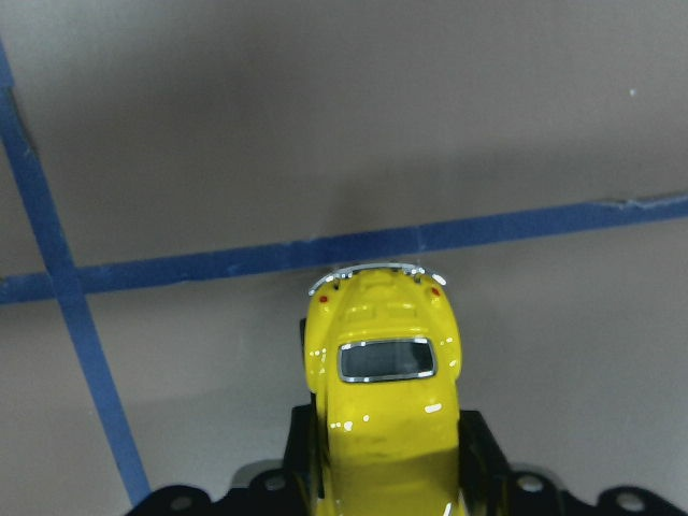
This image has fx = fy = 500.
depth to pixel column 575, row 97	15.6 centimetres
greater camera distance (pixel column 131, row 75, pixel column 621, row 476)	Pixel column 621, row 476
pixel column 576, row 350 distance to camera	18.6 centimetres
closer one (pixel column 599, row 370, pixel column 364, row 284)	Pixel column 364, row 284
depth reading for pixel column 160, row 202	16.6 centimetres
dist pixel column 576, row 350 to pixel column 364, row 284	9.7 centimetres
